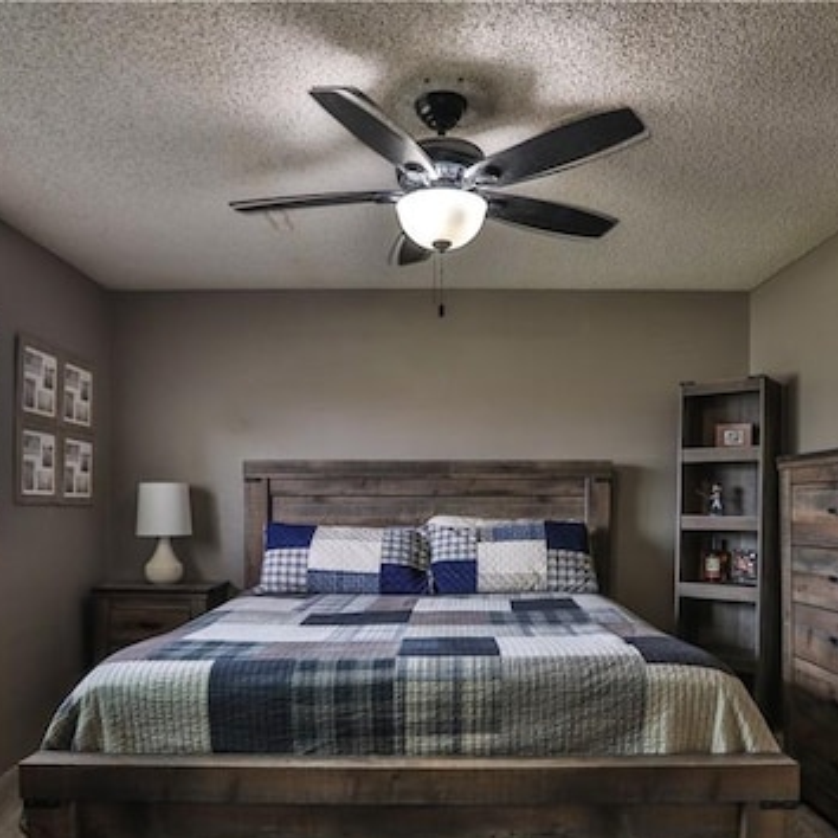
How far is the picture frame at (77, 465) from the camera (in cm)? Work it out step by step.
Edge pixels: (77, 438), (77, 500)
Actual size ≈ 30.1 cm
Size in pixels = 500 - 438 = 62 px
Focal length ≈ 760 px
Depth = focal length · actual size / size in pixels = 760 · 30.1 / 62 = 369.0 cm
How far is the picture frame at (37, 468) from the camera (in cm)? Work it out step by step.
Edge pixels: (37, 430), (36, 498)
Actual size ≈ 29.7 cm
Size in pixels = √((37 - 36)² + (498 - 430)²) = 68 px
Depth = focal length · actual size / size in pixels = 760 · 29.7 / 68 = 331.9 cm
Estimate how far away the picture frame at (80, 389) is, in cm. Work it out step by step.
Edge pixels: (75, 362), (75, 426)
Actual size ≈ 30.5 cm
Size in pixels = 426 - 362 = 64 px
Depth = focal length · actual size / size in pixels = 760 · 30.5 / 64 = 362.2 cm
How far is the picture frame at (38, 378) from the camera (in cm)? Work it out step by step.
Edge pixels: (37, 345), (37, 415)
Actual size ≈ 30.3 cm
Size in pixels = 415 - 345 = 70 px
Depth = focal length · actual size / size in pixels = 760 · 30.3 / 70 = 329.0 cm
